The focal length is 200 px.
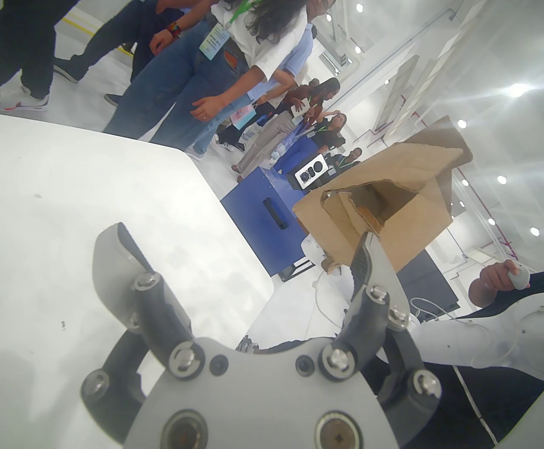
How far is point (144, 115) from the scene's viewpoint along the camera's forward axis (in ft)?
3.377

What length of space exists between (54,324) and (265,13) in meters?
1.179

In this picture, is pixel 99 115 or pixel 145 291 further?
pixel 99 115

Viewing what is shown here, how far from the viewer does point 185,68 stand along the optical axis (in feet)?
3.002

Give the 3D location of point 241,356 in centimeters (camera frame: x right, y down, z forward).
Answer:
(-0.7, 4.0, 6.1)

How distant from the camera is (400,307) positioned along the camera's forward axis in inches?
3.25

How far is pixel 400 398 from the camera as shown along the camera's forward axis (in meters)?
0.058

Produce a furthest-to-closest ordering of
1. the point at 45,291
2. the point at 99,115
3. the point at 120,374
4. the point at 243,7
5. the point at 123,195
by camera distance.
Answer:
the point at 99,115 → the point at 243,7 → the point at 123,195 → the point at 45,291 → the point at 120,374

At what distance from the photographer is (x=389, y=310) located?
0.266 feet

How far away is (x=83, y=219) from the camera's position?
1.111ft

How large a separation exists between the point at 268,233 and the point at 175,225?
1.317 ft

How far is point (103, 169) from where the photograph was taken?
0.425m

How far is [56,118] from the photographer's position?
1.133m

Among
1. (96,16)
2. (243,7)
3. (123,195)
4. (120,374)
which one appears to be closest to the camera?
(120,374)

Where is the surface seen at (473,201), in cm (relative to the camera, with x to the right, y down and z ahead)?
(553.0, -58.4, 502.8)

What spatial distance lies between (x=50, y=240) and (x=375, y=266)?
1.373ft

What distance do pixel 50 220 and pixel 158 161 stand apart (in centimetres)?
33.8

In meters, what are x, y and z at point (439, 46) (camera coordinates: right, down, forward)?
(3.558, -3.601, 3.688)

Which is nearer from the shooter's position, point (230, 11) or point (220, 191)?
point (230, 11)

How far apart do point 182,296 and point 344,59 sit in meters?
6.749

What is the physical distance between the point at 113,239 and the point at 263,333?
163.1 centimetres

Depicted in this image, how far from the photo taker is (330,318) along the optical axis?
2.546 metres
